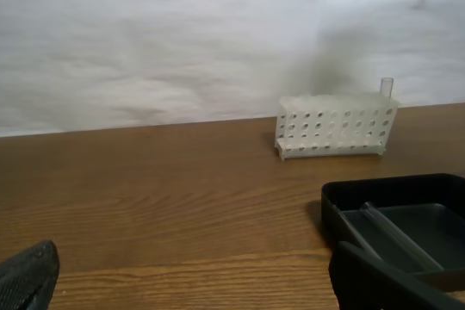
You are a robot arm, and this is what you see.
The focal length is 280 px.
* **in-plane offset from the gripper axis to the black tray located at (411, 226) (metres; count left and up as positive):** [-0.26, -0.15]
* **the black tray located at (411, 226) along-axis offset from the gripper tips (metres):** 0.20
